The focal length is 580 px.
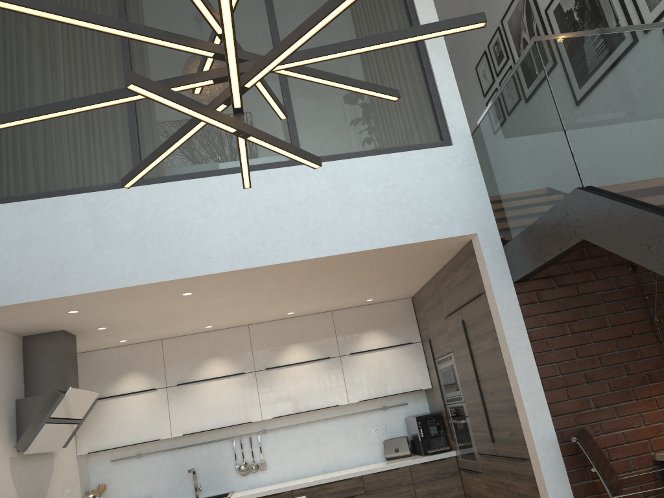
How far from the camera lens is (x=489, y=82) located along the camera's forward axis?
256 inches

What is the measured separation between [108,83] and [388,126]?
2.09m

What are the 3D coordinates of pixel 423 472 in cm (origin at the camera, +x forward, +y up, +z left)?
(530, -206, -85)

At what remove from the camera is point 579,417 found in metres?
3.77

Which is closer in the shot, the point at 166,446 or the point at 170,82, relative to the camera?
the point at 170,82

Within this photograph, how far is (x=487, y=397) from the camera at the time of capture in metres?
4.36

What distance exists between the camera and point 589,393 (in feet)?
12.5

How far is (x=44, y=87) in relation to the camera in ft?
13.7

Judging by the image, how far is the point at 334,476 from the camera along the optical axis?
520cm

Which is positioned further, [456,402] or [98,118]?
[456,402]

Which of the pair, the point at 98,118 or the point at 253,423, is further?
the point at 253,423

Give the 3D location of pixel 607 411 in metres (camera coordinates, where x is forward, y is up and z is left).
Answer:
(3.79, -1.07, -1.82)

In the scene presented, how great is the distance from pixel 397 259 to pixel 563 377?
1413 millimetres

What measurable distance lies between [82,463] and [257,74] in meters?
5.29

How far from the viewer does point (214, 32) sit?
4.66 feet

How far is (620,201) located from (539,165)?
0.81 m

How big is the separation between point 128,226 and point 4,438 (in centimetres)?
171

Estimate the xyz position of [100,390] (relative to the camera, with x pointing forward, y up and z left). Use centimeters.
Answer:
(550, -136, 222)

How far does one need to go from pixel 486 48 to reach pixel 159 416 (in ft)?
17.2

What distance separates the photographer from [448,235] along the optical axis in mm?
4064

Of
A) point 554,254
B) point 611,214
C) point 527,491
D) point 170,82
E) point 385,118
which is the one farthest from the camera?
point 385,118

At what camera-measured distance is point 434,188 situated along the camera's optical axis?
4.17 metres

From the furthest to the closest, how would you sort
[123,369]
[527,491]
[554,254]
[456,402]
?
[123,369], [456,402], [527,491], [554,254]
